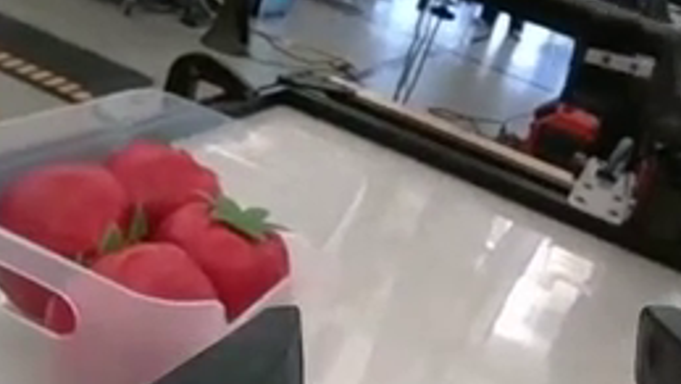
more remote of the spot at pixel 364,264 and the spot at pixel 9,30: The spot at pixel 9,30
camera depth of the spot at pixel 613,38: 57.3 centimeters
sensor-to-spot at pixel 474,348 distance: 47.1 centimeters
